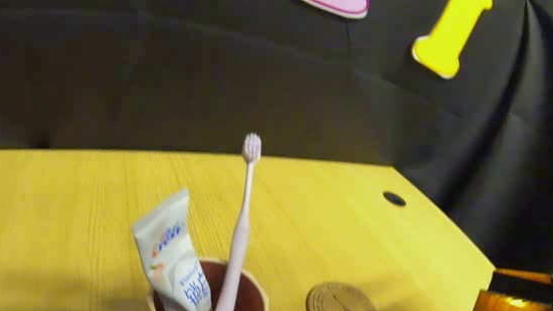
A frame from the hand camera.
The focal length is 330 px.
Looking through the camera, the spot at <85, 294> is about 223 mm away.
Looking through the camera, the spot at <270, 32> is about 419 mm away.
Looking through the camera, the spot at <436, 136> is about 735 mm away.
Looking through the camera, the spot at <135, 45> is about 354 mm away.
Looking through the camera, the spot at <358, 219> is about 511 mm away.
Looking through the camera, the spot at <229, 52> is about 416 mm away.
